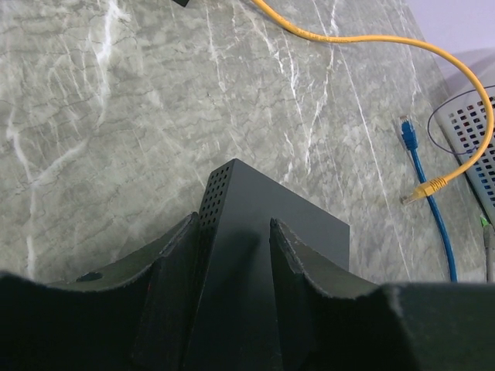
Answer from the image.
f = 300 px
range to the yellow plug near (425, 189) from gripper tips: 9.6 in
